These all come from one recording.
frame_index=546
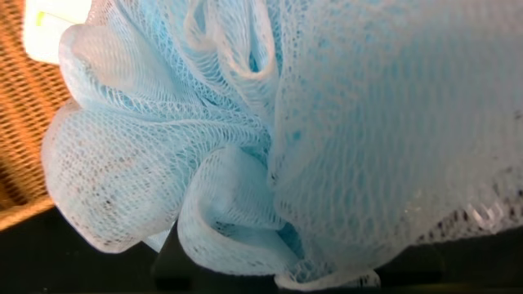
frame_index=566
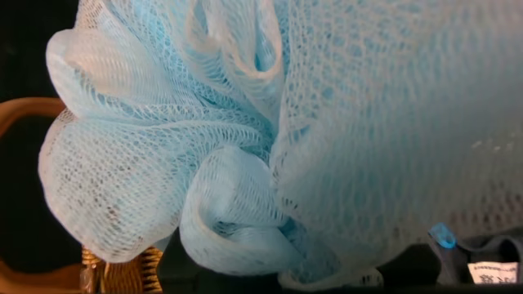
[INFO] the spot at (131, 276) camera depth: 19cm
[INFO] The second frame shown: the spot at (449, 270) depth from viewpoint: 20cm
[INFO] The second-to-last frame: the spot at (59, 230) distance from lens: 27cm
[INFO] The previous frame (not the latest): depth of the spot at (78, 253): 28cm
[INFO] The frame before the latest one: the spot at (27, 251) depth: 27cm
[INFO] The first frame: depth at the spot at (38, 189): 26cm
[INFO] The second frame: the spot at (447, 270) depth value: 20cm
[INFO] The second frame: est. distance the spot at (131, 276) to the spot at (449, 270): 24cm
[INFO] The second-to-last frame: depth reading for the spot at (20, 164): 26cm
